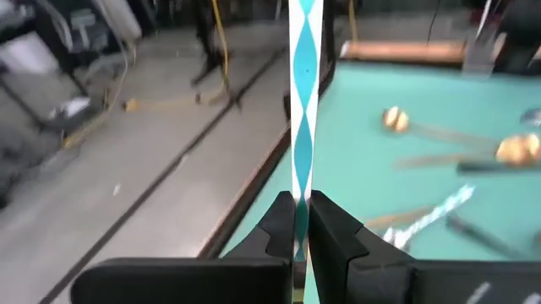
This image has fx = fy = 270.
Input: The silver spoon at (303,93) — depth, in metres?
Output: 0.08 metres
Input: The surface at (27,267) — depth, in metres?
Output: 1.56 metres
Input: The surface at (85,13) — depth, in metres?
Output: 3.23 metres
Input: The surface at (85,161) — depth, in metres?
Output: 2.24 metres
